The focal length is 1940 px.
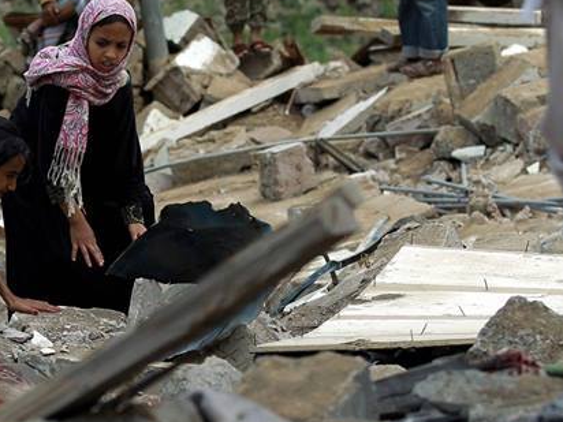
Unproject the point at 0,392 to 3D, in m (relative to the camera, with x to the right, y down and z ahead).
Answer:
(-0.81, 0.52, 5.55)

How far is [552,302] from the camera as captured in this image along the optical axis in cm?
608

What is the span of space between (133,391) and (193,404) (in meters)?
0.12

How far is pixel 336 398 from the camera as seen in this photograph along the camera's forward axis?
14.4 feet

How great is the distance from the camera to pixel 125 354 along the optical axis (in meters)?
3.51

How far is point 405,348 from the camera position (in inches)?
221

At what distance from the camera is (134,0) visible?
13825 mm

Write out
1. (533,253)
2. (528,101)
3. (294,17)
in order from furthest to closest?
(294,17) → (528,101) → (533,253)

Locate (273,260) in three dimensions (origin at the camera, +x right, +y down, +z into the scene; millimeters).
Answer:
(-13, 84, 3304)

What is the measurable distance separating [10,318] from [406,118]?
4.69 metres

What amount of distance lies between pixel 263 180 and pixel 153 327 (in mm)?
7123

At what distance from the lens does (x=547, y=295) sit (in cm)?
620

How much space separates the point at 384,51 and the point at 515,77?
2786 mm

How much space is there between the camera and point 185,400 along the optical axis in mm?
3848

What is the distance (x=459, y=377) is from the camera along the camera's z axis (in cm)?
457

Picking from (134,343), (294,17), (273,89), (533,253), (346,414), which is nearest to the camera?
(134,343)

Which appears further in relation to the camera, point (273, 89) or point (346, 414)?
point (273, 89)

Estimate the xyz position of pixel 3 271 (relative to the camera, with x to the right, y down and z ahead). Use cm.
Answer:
(-135, 29, 939)

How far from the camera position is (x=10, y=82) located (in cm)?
1365

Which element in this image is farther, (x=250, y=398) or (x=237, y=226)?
(x=237, y=226)

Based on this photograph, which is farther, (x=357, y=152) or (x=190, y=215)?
(x=357, y=152)

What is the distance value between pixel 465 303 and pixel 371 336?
507 millimetres

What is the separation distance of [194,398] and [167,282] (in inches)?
135
